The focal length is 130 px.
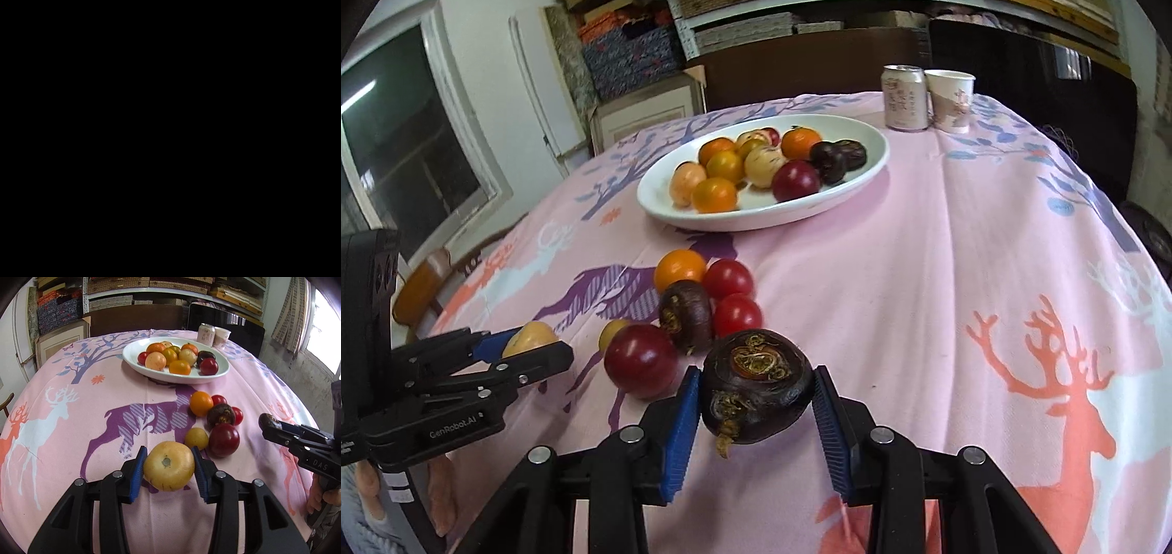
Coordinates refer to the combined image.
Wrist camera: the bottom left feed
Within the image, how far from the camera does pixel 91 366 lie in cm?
27.5

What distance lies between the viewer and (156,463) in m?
0.093

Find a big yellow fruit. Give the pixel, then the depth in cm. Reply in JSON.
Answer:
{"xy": [169, 469], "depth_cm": 8.9}

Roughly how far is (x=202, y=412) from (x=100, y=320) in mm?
1193

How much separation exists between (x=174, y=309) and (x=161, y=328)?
226 mm

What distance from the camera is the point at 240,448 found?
16.5cm

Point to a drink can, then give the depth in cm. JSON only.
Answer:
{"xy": [206, 334], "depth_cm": 39.9}

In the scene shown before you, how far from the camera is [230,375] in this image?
11.96 inches

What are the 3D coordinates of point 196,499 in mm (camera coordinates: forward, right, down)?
(119, 30, 88)

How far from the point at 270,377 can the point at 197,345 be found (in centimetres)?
27.5

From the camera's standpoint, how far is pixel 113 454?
0.144 m

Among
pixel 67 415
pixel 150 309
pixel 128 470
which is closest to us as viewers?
pixel 128 470

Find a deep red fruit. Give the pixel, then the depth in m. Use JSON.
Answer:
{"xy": [224, 440], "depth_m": 0.132}

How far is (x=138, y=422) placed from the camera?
0.591ft

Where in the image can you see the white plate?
(222, 370)

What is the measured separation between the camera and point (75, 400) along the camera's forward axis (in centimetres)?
19.7

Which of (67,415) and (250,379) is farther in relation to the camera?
(250,379)

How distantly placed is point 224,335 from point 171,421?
441 millimetres

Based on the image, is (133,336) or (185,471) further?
(133,336)

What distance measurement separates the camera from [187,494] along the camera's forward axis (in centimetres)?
12.2

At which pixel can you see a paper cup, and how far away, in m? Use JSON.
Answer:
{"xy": [222, 339], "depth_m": 0.415}

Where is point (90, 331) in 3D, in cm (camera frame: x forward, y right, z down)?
(80.4, -67.5, -74.9)
